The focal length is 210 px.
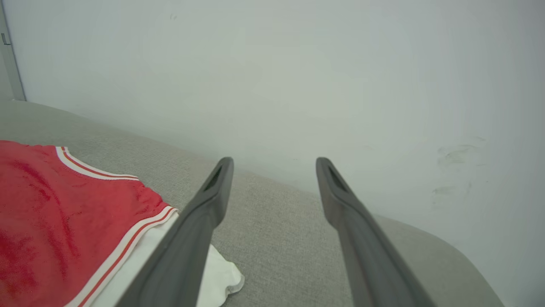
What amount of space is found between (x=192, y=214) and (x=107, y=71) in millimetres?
746

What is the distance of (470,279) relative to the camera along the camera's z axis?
295 millimetres

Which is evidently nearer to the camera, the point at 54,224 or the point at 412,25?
the point at 54,224

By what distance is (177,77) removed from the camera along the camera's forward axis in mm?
552

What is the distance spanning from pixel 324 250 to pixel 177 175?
24.8 centimetres

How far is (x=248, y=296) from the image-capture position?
0.192 meters

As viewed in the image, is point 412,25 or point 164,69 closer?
point 412,25

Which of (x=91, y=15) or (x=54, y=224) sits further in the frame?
(x=91, y=15)

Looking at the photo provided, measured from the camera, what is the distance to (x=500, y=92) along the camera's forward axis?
39.7 cm

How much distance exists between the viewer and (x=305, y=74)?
18.76 inches

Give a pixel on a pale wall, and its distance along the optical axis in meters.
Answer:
[298,64], 0.472 meters

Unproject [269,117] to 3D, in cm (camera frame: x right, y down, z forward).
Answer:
(-0.6, -8.7, 53.3)

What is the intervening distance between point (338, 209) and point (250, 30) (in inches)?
19.60

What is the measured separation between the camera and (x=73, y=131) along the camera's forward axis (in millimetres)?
384

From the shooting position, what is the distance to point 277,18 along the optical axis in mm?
449

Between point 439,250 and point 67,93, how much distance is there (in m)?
1.098

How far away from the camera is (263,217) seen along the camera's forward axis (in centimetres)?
29.2

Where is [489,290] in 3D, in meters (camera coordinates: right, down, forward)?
(0.324, 0.207, 0.283)
